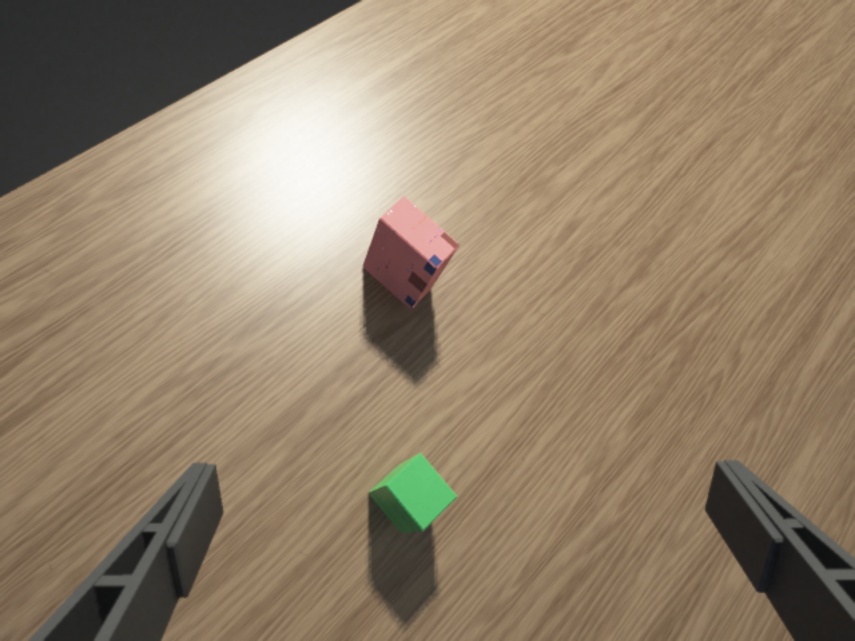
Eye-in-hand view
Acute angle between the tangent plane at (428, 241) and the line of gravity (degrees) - 90°
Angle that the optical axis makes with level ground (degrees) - 66°
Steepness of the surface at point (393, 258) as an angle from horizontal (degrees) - 90°
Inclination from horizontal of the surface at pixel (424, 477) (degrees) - 0°
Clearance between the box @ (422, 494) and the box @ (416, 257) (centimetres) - 9.9 cm
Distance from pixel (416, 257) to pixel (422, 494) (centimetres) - 12.9 cm
